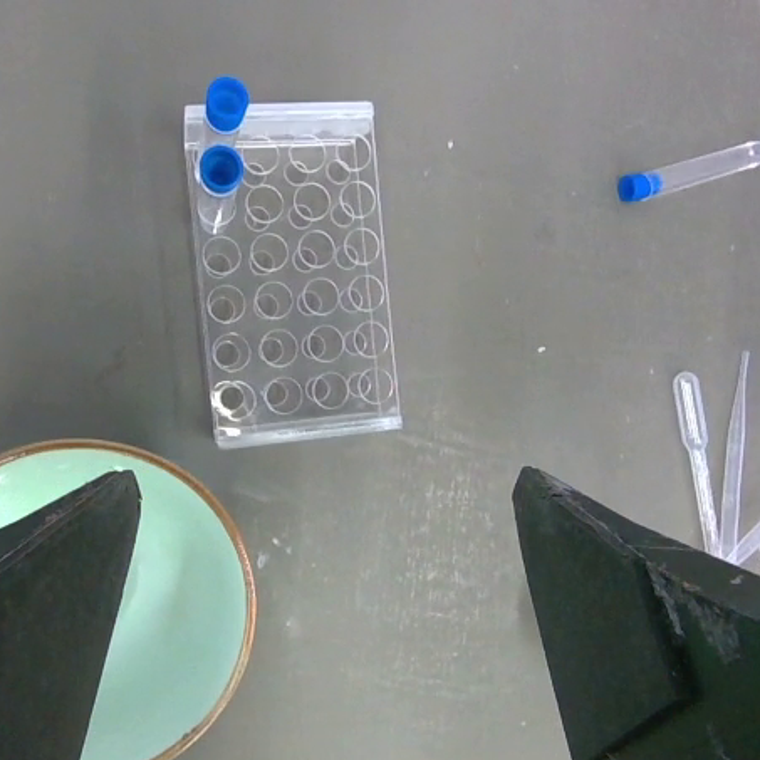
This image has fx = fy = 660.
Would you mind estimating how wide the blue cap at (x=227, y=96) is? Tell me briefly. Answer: The blue cap at (x=227, y=96): about 1.3 cm.
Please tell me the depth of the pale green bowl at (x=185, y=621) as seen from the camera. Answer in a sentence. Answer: I'd say 25.8 cm.
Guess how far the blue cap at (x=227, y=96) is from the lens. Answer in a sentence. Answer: That's 20.0 cm.
